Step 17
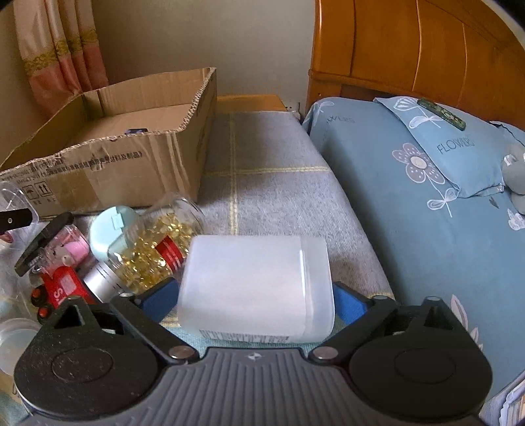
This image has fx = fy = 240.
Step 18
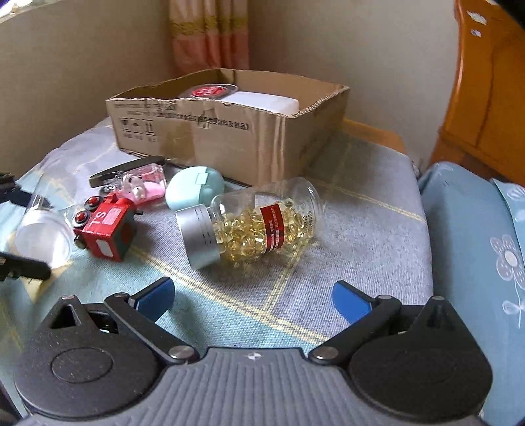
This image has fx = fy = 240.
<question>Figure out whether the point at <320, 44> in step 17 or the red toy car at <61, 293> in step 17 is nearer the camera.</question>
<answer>red toy car at <61, 293> in step 17</answer>
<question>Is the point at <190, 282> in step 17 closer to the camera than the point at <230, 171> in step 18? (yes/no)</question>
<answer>yes</answer>
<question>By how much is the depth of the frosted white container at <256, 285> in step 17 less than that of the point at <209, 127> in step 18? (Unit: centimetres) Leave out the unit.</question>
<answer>9.2</answer>
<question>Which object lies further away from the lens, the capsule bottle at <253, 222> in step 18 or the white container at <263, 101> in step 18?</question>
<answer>white container</answer>
